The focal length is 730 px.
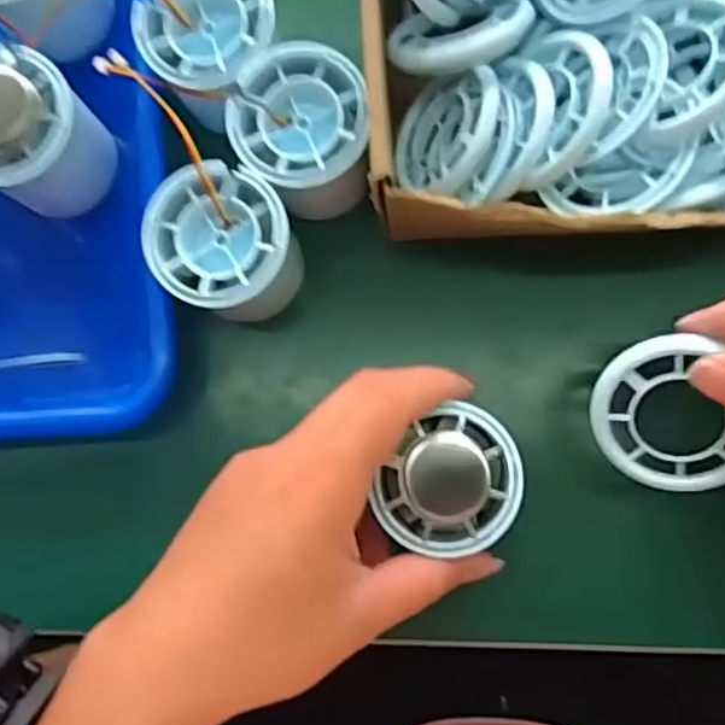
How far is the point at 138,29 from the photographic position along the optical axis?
292 millimetres

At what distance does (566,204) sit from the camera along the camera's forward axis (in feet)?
0.904

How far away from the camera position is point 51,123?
286mm

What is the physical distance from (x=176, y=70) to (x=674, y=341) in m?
0.213

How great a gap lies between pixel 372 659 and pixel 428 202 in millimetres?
278

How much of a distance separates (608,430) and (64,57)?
0.925 ft

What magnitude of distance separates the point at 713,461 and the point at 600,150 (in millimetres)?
115

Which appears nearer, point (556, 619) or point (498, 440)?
point (498, 440)

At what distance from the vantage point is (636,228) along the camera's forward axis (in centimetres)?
25.3

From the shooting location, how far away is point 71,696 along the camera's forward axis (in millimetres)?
246

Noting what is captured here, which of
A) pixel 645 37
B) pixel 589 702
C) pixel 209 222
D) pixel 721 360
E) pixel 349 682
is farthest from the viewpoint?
pixel 589 702

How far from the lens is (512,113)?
27.5 centimetres

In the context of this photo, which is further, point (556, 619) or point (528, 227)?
point (556, 619)

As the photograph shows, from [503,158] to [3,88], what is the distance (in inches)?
7.56

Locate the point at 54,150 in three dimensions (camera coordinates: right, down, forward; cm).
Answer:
(-12.1, -8.3, 28.8)

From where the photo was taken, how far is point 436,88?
0.997 feet

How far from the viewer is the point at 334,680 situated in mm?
407

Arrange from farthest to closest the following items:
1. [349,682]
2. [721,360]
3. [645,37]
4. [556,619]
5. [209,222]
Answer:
[349,682] > [556,619] > [209,222] > [645,37] > [721,360]

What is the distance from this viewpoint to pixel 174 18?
0.299 m

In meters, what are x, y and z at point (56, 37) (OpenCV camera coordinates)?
(-0.134, -0.142, 0.324)

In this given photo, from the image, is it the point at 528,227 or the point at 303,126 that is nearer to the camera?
the point at 528,227

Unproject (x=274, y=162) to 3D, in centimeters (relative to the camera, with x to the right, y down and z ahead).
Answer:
(-3.4, -7.7, 28.6)

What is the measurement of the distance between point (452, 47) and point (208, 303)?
5.32 inches
